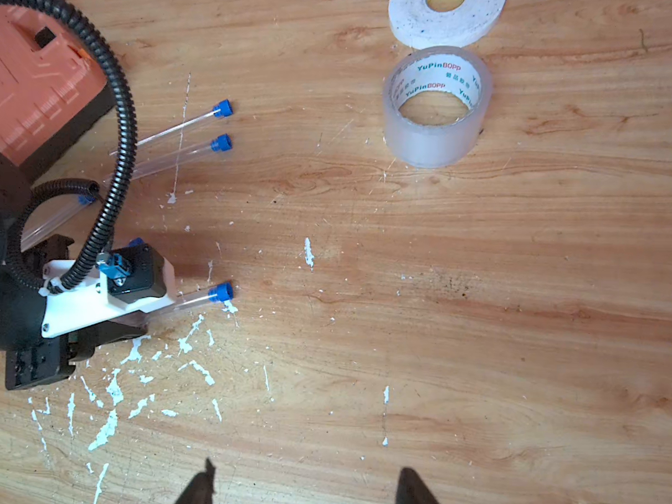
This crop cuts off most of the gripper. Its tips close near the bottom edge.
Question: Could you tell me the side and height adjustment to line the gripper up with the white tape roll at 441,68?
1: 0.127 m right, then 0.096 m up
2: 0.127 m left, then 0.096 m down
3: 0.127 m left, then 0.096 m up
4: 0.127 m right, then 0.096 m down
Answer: 1

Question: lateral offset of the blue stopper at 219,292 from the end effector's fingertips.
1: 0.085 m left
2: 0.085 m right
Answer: 1

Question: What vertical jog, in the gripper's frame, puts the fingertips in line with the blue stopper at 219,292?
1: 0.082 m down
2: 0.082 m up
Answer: 1

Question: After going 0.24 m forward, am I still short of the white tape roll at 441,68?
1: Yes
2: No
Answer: 1

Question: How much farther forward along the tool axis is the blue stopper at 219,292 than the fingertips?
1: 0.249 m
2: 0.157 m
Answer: 1

